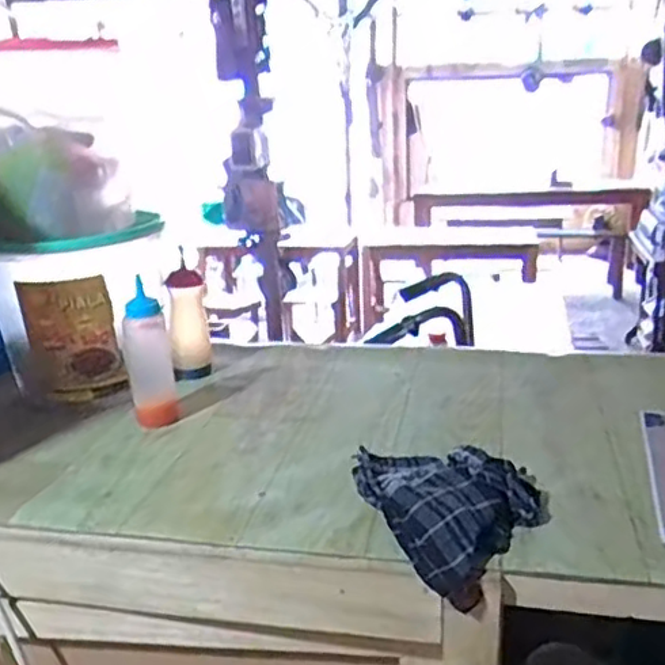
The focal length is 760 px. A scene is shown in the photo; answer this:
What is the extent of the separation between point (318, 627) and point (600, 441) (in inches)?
15.67

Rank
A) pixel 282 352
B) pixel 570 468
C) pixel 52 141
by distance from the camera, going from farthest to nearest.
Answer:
1. pixel 282 352
2. pixel 52 141
3. pixel 570 468

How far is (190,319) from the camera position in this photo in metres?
1.109

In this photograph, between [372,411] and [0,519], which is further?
[372,411]

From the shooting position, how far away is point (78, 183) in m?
0.964

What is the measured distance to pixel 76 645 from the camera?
2.643ft

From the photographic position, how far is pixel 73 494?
0.808m

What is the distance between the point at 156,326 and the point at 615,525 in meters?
0.574

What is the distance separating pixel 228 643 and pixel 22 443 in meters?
0.466

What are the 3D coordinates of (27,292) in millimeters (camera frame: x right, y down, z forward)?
(-388, -50, 970)

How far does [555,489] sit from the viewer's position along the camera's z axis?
0.791m

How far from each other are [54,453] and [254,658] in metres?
0.368

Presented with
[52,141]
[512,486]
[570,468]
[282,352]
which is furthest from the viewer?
[282,352]

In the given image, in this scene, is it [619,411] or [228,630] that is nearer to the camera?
[228,630]

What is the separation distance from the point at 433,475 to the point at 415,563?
0.109 meters

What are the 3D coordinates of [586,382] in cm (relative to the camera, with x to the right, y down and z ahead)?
(34.9, 6.8, 103.6)

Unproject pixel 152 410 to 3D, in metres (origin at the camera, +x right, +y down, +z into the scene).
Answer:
(-0.235, 0.103, 0.989)

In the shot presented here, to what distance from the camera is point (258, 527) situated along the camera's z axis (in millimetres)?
750

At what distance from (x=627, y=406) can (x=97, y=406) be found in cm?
71.4

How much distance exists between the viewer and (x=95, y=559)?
74.6 centimetres

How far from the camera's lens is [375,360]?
1.150 m

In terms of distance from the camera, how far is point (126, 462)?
0.871 m

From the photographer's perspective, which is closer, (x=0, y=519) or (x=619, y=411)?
(x=0, y=519)
